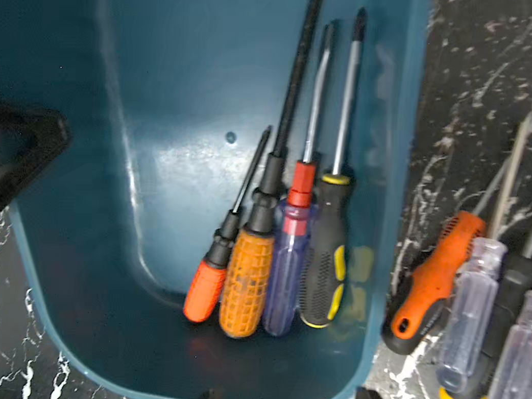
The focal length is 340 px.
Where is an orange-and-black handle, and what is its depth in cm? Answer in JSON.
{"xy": [421, 313], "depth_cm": 18.8}
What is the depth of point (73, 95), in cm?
18.4
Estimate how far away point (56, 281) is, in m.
0.18
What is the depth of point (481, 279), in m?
0.18
